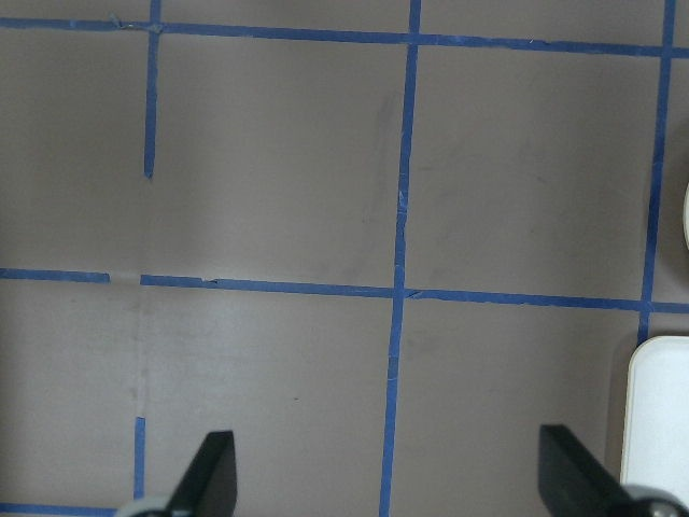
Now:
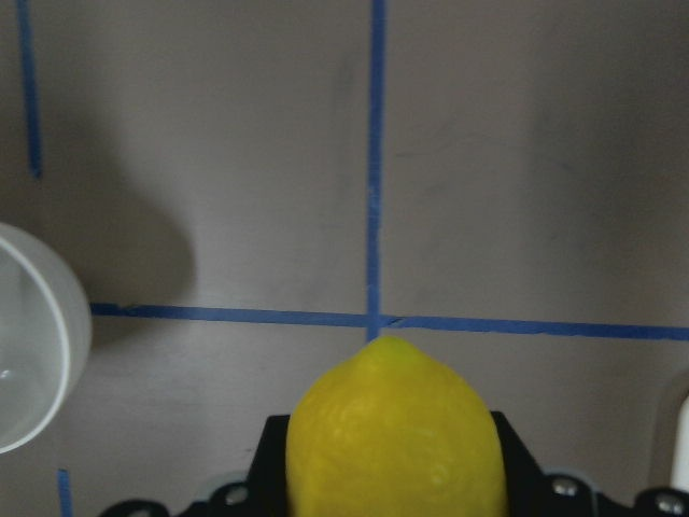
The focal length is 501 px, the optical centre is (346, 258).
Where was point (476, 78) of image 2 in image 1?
[475, 117]
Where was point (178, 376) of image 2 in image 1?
[244, 336]
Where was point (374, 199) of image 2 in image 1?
[401, 201]
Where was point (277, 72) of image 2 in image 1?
[334, 108]
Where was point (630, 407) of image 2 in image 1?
[592, 363]
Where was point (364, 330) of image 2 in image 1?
[391, 300]
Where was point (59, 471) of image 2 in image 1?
[137, 418]
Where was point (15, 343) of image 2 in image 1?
[114, 308]
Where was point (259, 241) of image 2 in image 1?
[315, 230]
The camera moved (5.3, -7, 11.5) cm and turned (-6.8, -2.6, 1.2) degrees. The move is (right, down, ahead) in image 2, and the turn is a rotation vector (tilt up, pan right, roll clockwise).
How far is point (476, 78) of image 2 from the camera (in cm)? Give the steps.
In image 1: (475, 117)
Lens distortion: small
Corrected for the turn = (475, 117) rotated by (6.8, 2.6, -1.2) degrees = (502, 45)
Parallax in y = 45 - 78 = -33 px
Pixels from centre = 45 - 258 = -213 px
Depth = (focal length · move down - pixels from centre · move ahead) / parallax = (501 · (-7) - (-213) · 11.5) / (-33) = (-3507 - (-2449.5)) / (-33) = -1057.5 / (-33) = 32.0 cm
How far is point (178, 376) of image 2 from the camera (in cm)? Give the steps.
In image 1: (244, 336)
Lens distortion: small
Corrected for the turn = (244, 336) rotated by (6.8, 2.6, -1.2) degrees = (270, 277)
Parallax in y = 277 - 376 = -99 px
Pixels from centre = 277 - 258 = 19 px
Depth = (focal length · move down - pixels from centre · move ahead) / parallax = (501 · (-7) - 19 · 11.5) / (-99) = (-3507 - 218.5) / (-99) = -3725.5 / (-99) = 37.6 cm
